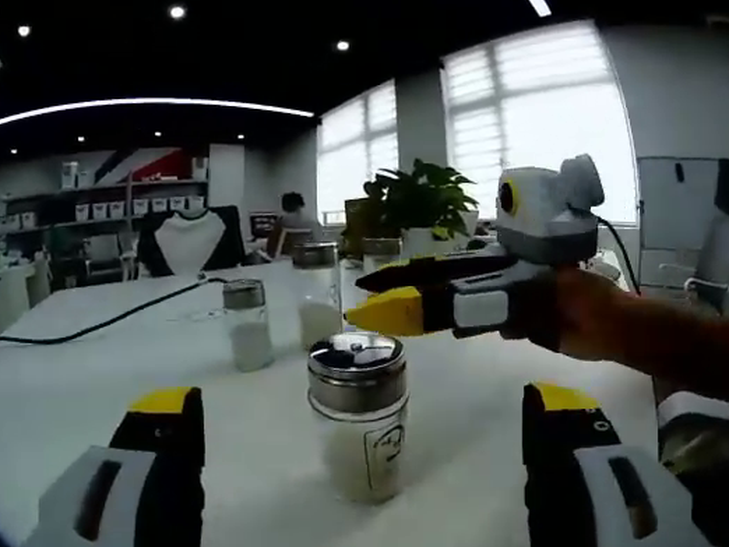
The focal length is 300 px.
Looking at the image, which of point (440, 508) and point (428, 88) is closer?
point (440, 508)

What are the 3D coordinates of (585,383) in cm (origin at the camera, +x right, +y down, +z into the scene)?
(20.4, 10.4, 20.1)

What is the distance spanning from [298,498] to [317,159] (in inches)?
180.78

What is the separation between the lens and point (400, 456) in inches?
4.86

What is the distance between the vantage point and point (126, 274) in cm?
221.3

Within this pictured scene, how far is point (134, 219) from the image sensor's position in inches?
137.70

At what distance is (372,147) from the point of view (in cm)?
337.5

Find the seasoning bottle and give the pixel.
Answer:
[358, 415]

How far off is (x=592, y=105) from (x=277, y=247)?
2.906 meters

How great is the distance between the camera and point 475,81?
86.29 inches

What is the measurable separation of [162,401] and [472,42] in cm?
320.2

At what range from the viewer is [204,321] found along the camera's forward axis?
0.422 m

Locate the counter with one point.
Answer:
(35, 410)

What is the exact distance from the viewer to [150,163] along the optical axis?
376.3 cm

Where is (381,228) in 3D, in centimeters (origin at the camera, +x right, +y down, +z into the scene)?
(6.1, -15.7, 101.2)

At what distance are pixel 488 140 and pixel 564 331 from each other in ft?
8.540

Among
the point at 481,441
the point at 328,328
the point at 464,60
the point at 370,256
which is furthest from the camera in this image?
the point at 464,60

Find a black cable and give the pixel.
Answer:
(71, 336)

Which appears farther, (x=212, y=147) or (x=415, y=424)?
(x=212, y=147)

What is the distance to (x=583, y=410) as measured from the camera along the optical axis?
0.215 ft

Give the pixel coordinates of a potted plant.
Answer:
(428, 203)
